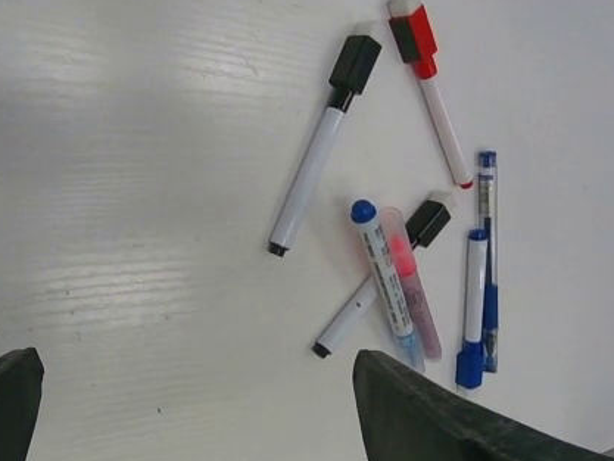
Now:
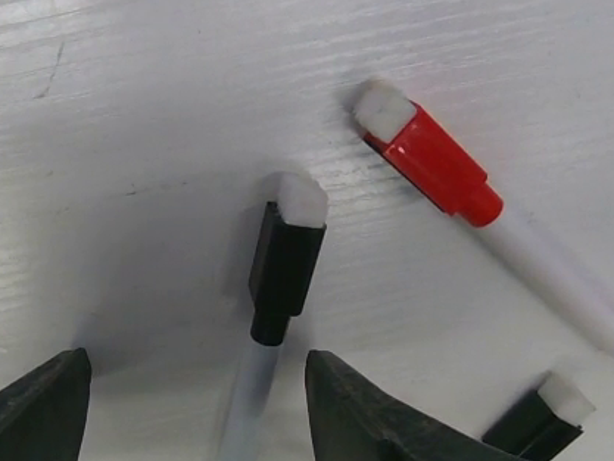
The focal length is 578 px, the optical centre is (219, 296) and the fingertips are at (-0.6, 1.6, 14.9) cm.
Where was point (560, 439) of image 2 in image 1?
[443, 220]
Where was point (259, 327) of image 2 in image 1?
[339, 96]
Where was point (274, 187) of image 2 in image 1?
[352, 28]
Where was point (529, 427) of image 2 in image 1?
[427, 217]
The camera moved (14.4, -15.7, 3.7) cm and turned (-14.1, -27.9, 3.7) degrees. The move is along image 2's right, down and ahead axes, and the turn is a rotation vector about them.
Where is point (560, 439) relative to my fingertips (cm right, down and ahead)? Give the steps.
Same point in image 1: (443, 220)
Lens distortion: small
Corrected for the turn = (443, 220) rotated by (14.1, 27.9, -3.7) degrees = (920, -43)
Disparity in y = -43 - 439 = -482 px
Pixels from centre = -43 - 296 = -339 px
Depth = (focal length · move down - pixels from centre · move ahead) / disparity = (578 · (-15.7) - (-339) · 3.7) / (-482) = (-9074.6 - (-1254.3)) / (-482) = -7820.3 / (-482) = 16.2 cm
Right of the camera = (x - centre x) · depth / focal length = (560 - 219) · 16.2 / 578 = 9.6 cm
Down from the camera = (y - centre y) · depth / focal length = (439 - 296) · 16.2 / 578 = 4.0 cm
From the fingertips = (right, down, depth) - fingertips = (9.6, 4.0, 16.2) - (-0.6, 1.6, 14.9) = (10.2, 2.4, 1.3) cm
Would closing now pinch that exact spot? no
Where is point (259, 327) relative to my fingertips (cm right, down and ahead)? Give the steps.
Same point in image 1: (339, 96)
Lens distortion: small
Corrected for the turn = (339, 96) rotated by (14.1, 27.9, -3.7) degrees = (725, -200)
Disparity in y = -200 - 327 = -527 px
Pixels from centre = -200 - 296 = -496 px
Depth = (focal length · move down - pixels from centre · move ahead) / disparity = (578 · (-15.7) - (-496) · 3.7) / (-527) = (-9074.6 - (-1835.2)) / (-527) = -7239.4 / (-527) = 13.7 cm
Right of the camera = (x - centre x) · depth / focal length = (259 - 219) · 13.7 / 578 = 0.9 cm
Down from the camera = (y - centre y) · depth / focal length = (327 - 296) · 13.7 / 578 = 0.7 cm
From the fingertips = (right, down, depth) - fingertips = (0.9, 0.7, 13.7) - (-0.6, 1.6, 14.9) = (1.5, -0.9, -1.2) cm
Would closing now pinch that exact spot? maybe
